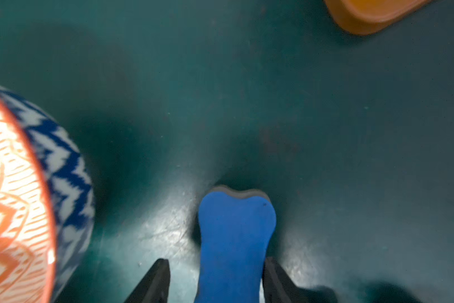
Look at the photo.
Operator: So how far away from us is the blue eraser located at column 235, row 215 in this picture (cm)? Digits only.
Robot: 9.3
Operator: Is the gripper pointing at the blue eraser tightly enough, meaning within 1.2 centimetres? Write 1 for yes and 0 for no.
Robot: 0
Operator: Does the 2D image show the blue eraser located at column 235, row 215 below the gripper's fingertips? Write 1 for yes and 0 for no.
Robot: 0
